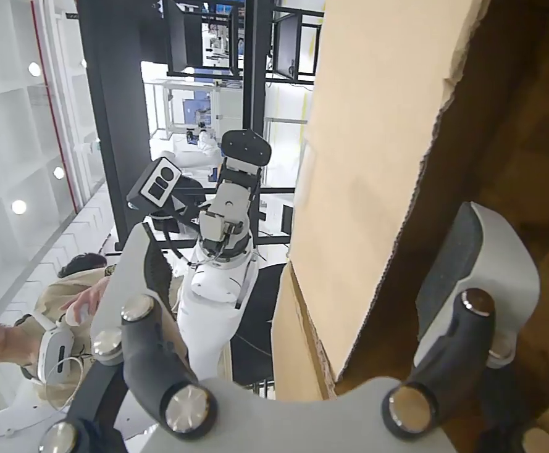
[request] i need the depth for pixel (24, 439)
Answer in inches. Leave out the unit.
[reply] 18.1
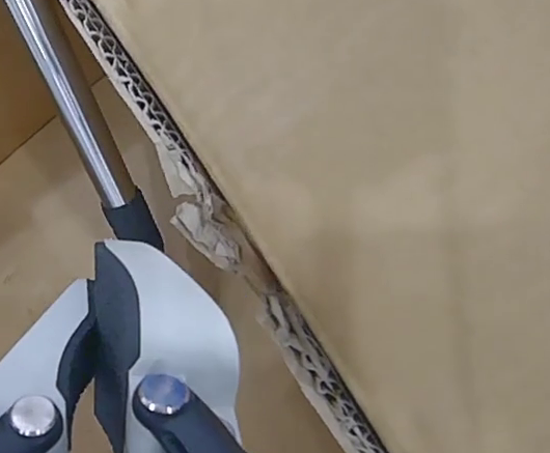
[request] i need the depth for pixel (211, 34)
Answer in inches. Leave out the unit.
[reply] 5.2
